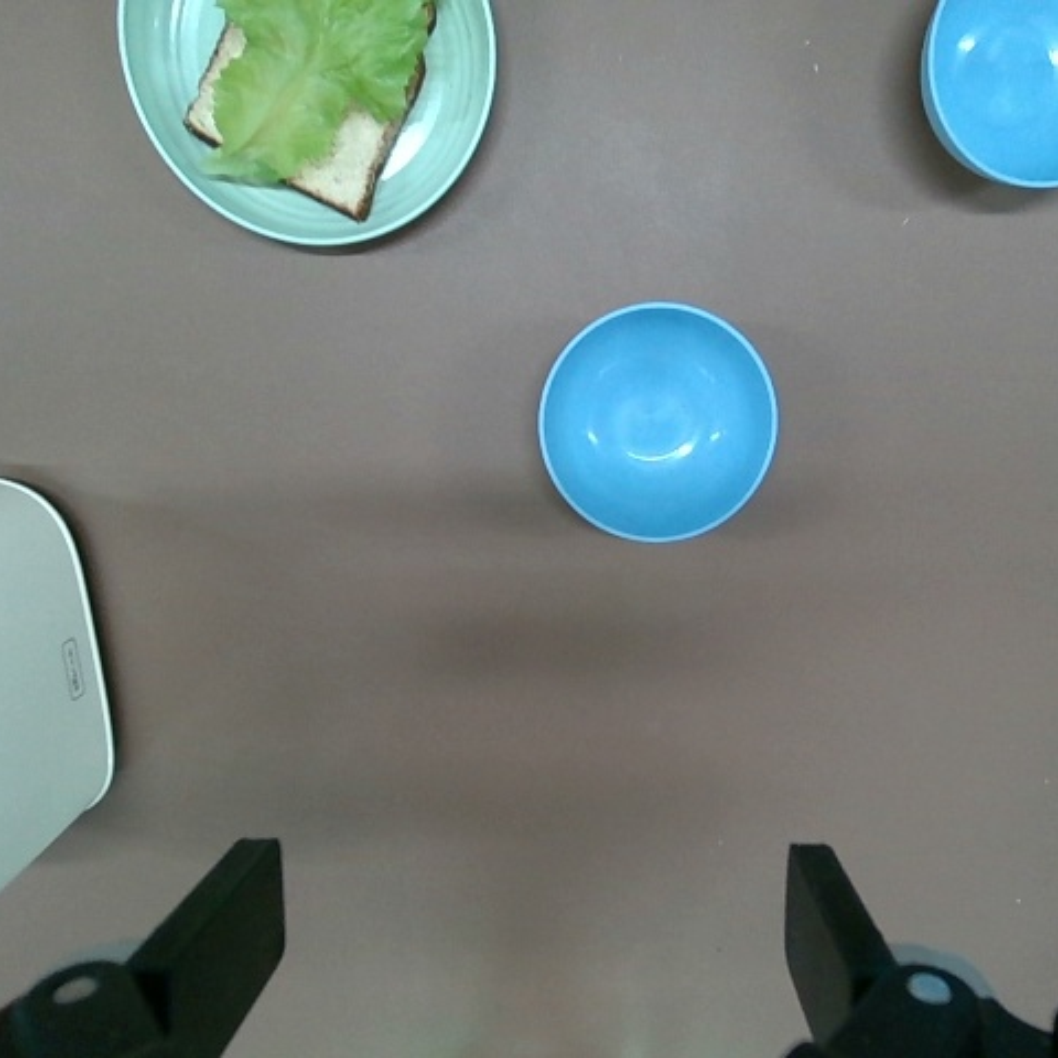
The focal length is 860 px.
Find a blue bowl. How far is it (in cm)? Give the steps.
Location: (657, 422)
Edge pixels: (538, 423), (779, 423)
Size in the image = 779 - 538 = 241 px
Physical size ≈ 13.5 cm
Depth = focal length * physical size / size in the image = 860 * 13.5 / 241 = 48.2 cm
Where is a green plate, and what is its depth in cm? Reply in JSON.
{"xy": [444, 122], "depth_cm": 47.9}
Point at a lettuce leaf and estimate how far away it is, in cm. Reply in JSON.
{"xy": [318, 67], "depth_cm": 44.7}
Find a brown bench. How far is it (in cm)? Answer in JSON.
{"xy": [984, 664], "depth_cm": 58.0}
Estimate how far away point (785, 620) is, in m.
0.57
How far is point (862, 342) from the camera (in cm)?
52.4
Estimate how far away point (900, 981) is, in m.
0.11
